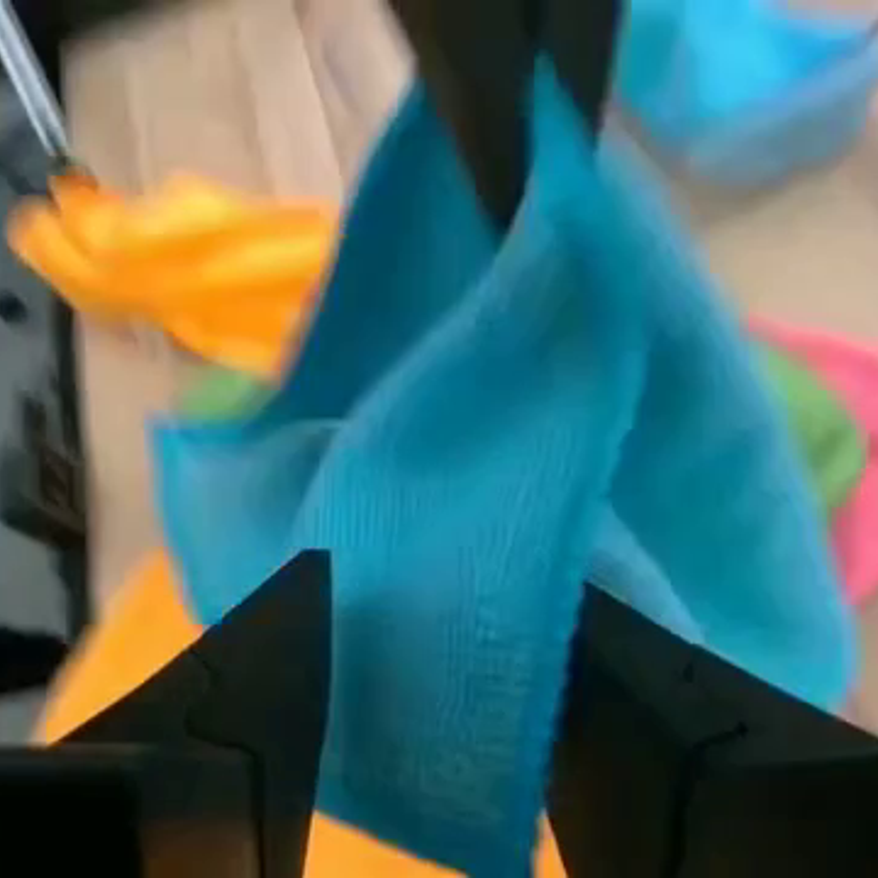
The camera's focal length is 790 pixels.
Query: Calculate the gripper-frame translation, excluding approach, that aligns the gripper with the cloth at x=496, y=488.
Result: right by 6mm, up by 19mm
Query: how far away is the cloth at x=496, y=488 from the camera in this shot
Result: 92mm
